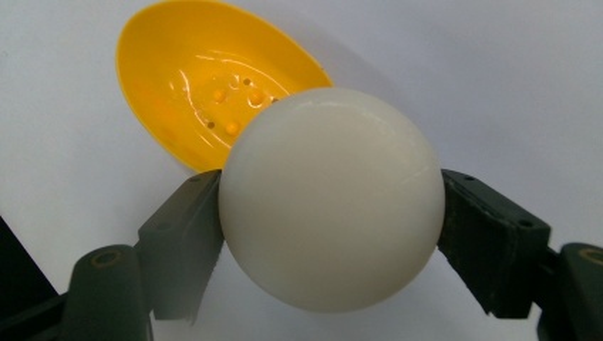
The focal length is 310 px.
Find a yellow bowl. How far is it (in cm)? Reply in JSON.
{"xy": [209, 63], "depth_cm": 17.0}
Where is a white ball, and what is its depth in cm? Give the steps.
Position in the image: (332, 185)
Endpoints: (219, 199), (443, 199)
Span in pixels = 443 - 219 = 224 px
Physical span: about 5.8 cm
Depth = focal length * physical span / span in pixels = 310 * 5.8 / 224 = 8.0 cm
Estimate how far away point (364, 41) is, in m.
0.194
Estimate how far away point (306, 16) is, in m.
0.200
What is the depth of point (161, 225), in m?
0.066
